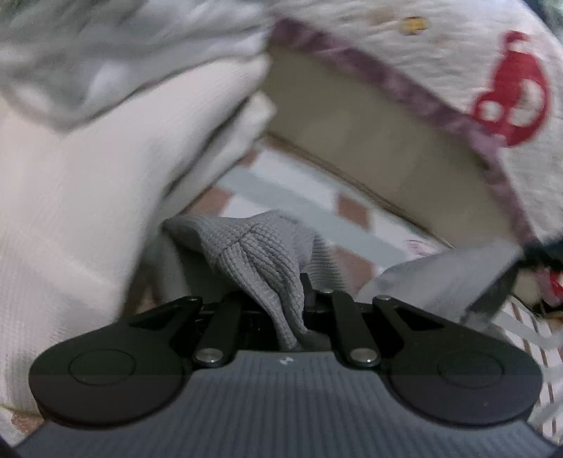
Give the depth of point (246, 278) relative to the camera. Report lengths in meters. Format: JSON

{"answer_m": 0.105}

Could you estimate how far point (505, 164) is from the camera in meters? Format: JSON

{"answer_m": 0.404}

depth from camera for point (468, 188)
Report lengths in meters. Format: JSON

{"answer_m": 0.462}

Is point (478, 75) nearer the camera than point (110, 206) is? Format: JSON

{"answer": false}

